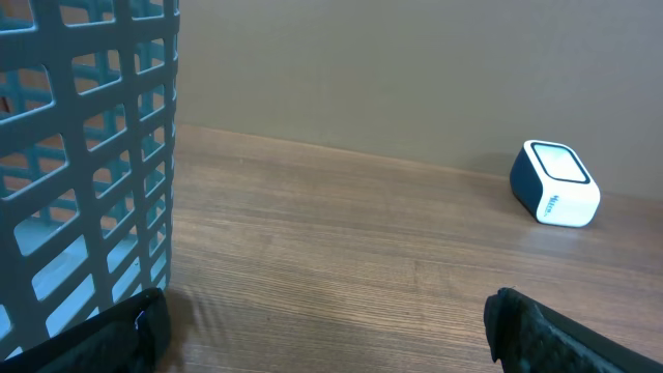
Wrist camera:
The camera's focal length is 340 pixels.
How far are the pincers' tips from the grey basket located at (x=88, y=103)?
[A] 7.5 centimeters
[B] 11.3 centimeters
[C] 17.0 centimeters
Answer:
B
